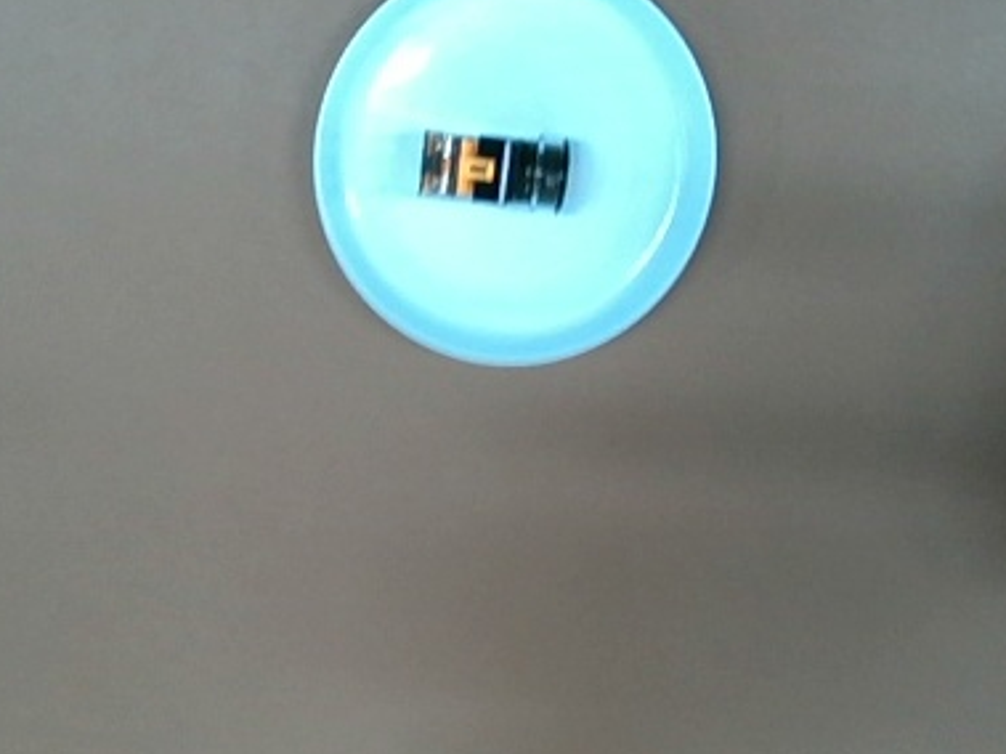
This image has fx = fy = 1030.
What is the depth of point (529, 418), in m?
0.53
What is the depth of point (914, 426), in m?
0.52
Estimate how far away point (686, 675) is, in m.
0.57
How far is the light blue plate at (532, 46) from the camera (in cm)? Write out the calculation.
Real span ≈ 18.5 cm
Edge pixels: (314, 159), (715, 159)
Span in the image = 715 − 314 = 401 px
Depth = focal length × real span / span in the image = 1030 × 18.5 / 401 = 47.5 cm
